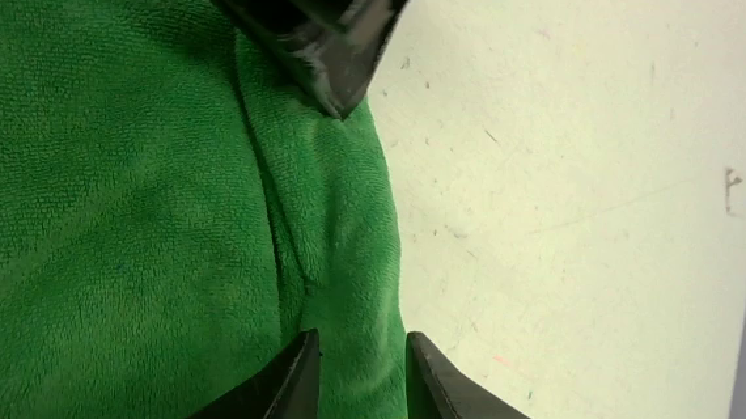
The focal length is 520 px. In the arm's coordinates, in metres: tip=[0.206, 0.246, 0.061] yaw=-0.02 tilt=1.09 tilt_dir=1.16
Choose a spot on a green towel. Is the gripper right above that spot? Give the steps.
Green towel: pixel (153, 212)
Going straight down, the gripper lands at: (341, 344)
Offset right in the image ≈ -0.052 m
Offset up in the image ≈ 0.038 m
Image right, in the arm's axes = (cos(yaw), sin(yaw)) = (cos(-0.02), sin(-0.02)) = (1.000, -0.020)
Image up, in the arm's axes = (-sin(yaw), cos(yaw)) = (0.020, 1.000)
Move = offset right * image right + offset up * image up = -0.052 * (1.000, -0.020) + 0.038 * (0.020, 1.000) = (-0.051, 0.039) m
Target = tip + move = (0.206, 0.246) + (-0.051, 0.039) = (0.155, 0.285) m
Distance to move = sqrt((-0.051)^2 + 0.039^2) = 0.064 m
Lined up (within 0.02 m)? 0.064 >= 0.02, so no
